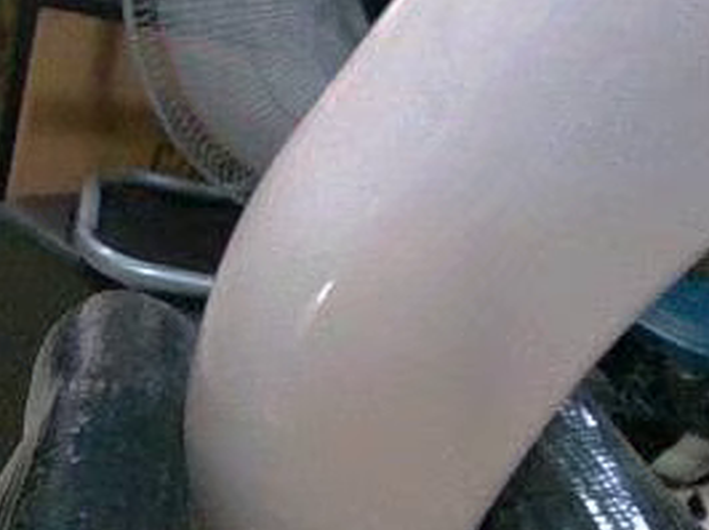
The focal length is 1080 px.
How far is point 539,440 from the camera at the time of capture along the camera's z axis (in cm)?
7.2

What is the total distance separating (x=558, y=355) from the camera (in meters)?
0.06

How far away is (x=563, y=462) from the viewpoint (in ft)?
0.23

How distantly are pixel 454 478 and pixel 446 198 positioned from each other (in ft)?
0.05

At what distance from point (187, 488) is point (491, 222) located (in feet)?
0.08

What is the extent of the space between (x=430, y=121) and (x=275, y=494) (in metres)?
0.02

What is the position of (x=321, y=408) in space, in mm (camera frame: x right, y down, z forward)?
(-2, 8, 62)

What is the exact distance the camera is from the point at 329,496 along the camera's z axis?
6.4 cm

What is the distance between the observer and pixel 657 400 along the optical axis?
1179mm

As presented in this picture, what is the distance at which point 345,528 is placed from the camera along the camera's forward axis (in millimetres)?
65

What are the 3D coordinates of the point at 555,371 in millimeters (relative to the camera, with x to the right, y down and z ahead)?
(11, 6, 63)

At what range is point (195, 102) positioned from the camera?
852 millimetres

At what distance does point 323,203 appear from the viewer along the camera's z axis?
63 mm

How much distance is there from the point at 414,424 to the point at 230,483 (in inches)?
0.50

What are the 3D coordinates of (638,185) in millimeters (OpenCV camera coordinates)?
(15, -4, 60)

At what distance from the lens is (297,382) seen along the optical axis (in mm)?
63
